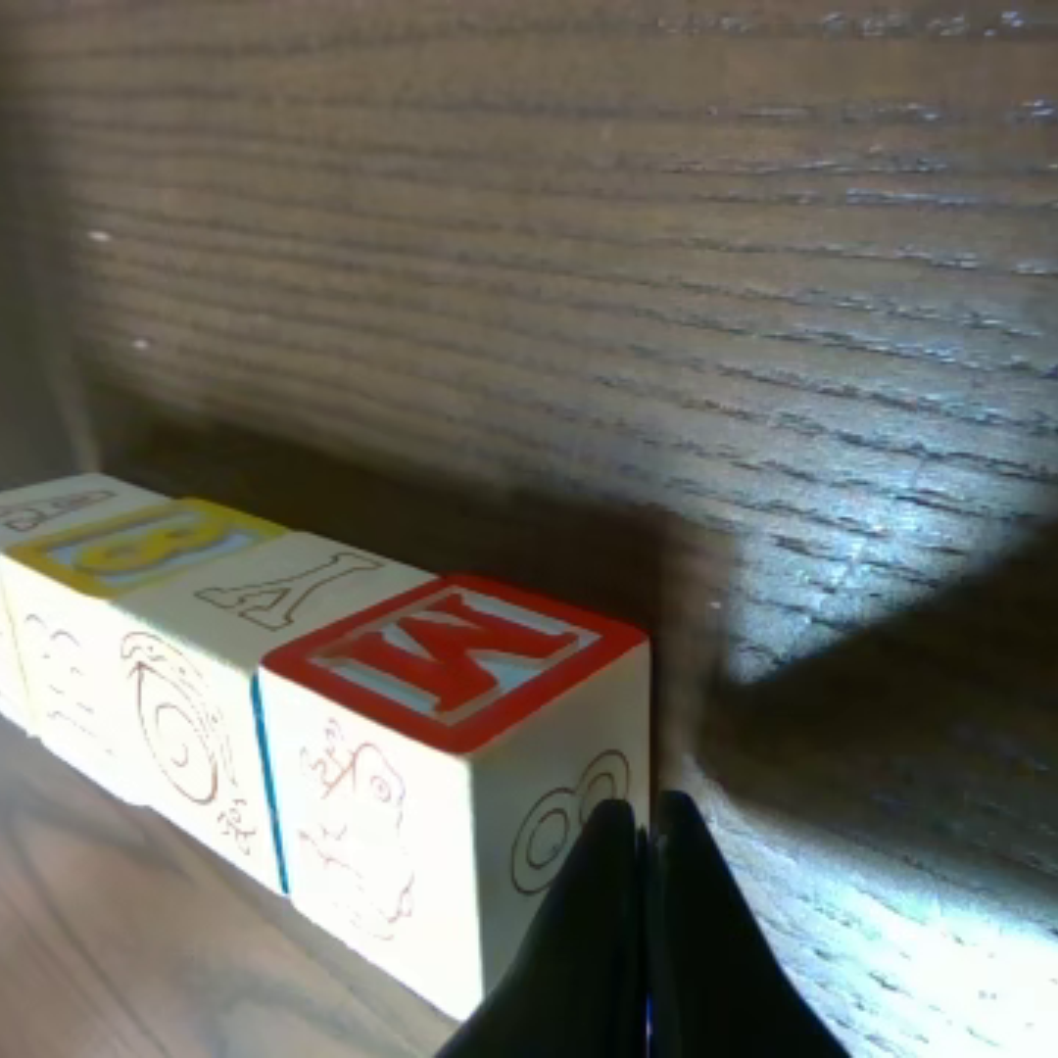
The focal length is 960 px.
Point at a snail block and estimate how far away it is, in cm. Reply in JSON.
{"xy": [454, 706], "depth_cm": 9.0}
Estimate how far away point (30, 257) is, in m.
0.161
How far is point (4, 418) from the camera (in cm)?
18.6
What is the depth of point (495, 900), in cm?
8.9
